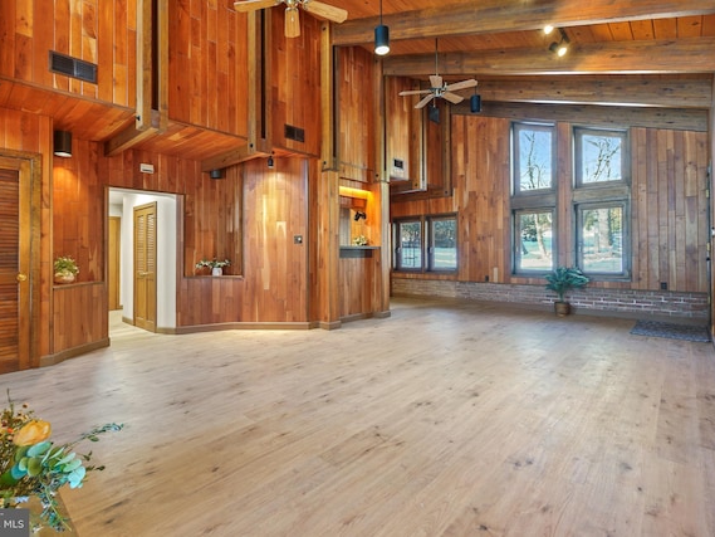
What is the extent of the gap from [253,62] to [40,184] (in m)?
2.82

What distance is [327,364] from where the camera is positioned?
4171mm

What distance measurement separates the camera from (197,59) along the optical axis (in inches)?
180

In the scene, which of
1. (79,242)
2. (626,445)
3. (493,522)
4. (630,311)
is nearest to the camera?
(493,522)

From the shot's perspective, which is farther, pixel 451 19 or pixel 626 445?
pixel 451 19

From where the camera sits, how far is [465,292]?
937 centimetres

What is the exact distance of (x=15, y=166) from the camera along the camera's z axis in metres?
3.85

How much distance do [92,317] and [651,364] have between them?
20.8 ft

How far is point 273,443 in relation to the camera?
2.40m

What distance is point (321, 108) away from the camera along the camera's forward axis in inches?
241

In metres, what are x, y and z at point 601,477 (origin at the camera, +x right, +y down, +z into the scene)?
(1.24, 1.06, 2.08)

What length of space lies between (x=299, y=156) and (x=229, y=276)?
213 cm

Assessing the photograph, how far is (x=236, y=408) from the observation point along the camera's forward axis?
2949mm

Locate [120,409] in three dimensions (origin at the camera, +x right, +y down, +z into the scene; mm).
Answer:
(-1769, 1047, 2914)

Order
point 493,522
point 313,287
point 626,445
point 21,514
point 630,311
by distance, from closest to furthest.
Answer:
1. point 21,514
2. point 493,522
3. point 626,445
4. point 313,287
5. point 630,311

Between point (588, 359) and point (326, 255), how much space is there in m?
3.65

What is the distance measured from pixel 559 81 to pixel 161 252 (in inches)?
274

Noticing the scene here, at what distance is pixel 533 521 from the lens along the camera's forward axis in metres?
1.73

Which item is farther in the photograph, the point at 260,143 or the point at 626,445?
the point at 260,143

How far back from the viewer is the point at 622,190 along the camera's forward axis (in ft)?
24.0

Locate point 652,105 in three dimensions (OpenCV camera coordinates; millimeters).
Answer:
(4220, -2339, 5870)

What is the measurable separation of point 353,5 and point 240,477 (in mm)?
5821
